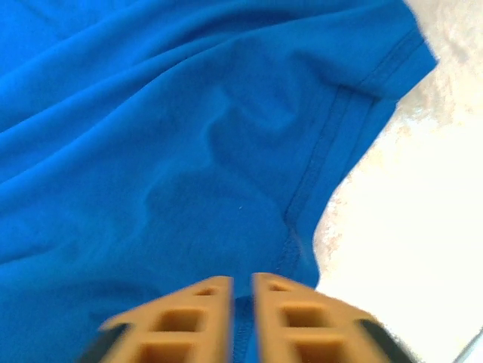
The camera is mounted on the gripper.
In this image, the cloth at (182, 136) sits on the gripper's left.
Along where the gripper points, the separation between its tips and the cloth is 9 centimetres.
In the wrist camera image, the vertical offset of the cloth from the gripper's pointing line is 2 centimetres up.
